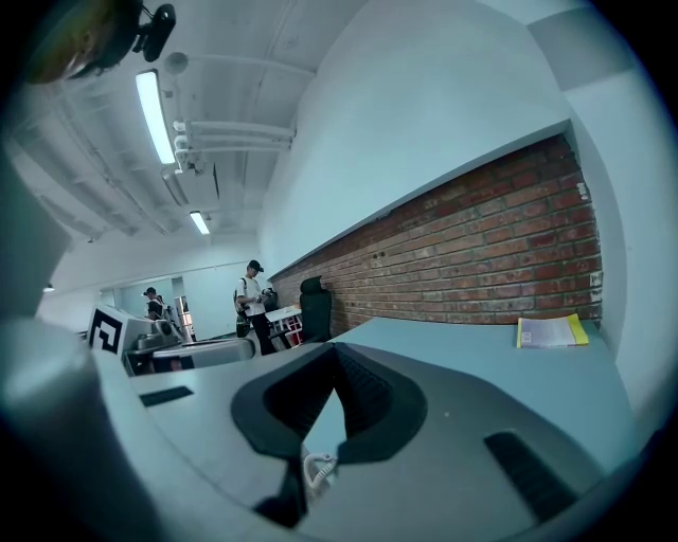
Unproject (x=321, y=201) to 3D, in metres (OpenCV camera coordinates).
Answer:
(-0.139, -0.542, 1.284)

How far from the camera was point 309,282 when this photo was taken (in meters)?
1.639

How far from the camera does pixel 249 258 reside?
14.429 feet

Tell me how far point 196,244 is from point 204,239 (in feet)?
0.911

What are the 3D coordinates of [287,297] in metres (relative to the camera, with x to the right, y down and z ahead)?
(-1.072, 0.678, 3.279)

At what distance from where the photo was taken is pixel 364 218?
92.0 cm

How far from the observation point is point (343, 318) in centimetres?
155.5

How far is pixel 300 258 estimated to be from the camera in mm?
1938

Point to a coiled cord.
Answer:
(315, 466)

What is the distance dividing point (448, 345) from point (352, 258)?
0.922 m

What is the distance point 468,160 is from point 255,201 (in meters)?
3.884

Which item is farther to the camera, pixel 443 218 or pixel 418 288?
pixel 418 288

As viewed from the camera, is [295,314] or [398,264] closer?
[398,264]

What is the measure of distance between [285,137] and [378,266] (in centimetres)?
184.4

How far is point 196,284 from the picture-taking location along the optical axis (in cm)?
358.4

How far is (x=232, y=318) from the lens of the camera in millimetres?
3916

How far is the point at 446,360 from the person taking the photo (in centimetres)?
45.9

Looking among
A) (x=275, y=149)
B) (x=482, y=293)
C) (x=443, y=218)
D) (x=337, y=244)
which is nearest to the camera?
(x=482, y=293)
